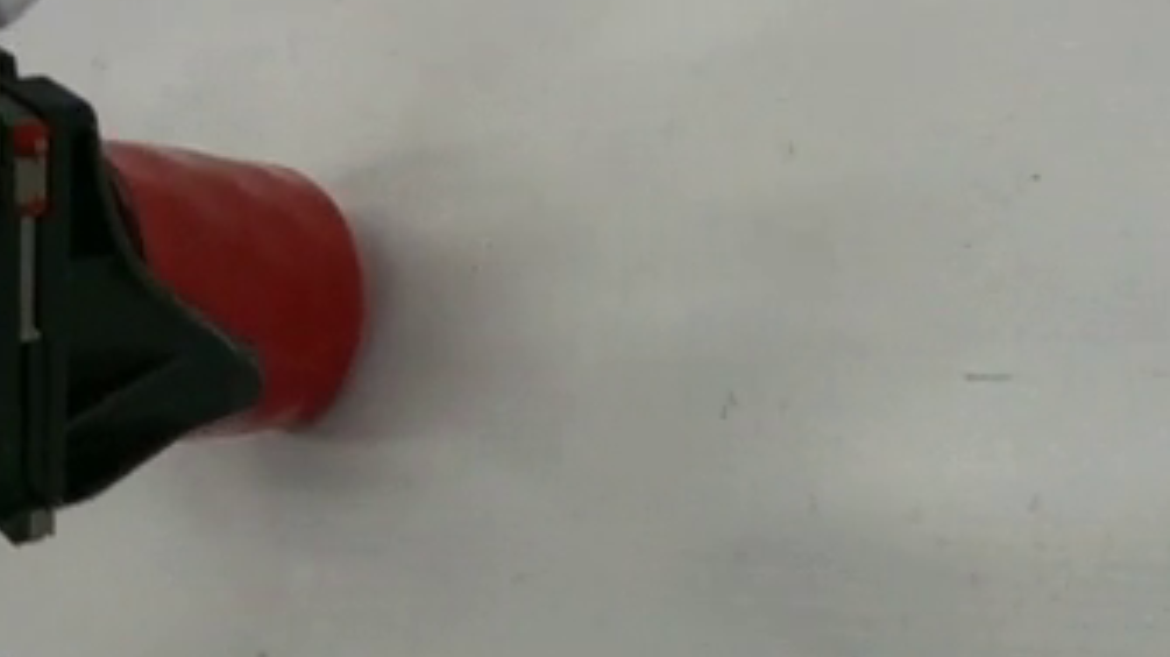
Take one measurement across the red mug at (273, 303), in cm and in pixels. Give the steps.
Actual span ≈ 8.3 cm
Edge pixels: (211, 159), (321, 413)
Span in pixels = √((321 − 211)² + (413 − 159)²) = 277 px
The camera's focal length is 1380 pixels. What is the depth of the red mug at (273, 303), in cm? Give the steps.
Depth = focal length × actual span / span in pixels = 1380 × 8.3 / 277 = 41.4 cm
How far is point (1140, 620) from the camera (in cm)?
25.9
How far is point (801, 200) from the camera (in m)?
0.331
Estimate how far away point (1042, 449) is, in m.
0.278
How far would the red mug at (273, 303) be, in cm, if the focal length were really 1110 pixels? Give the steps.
Depth = focal length × actual span / span in pixels = 1110 × 8.3 / 277 = 33.3 cm
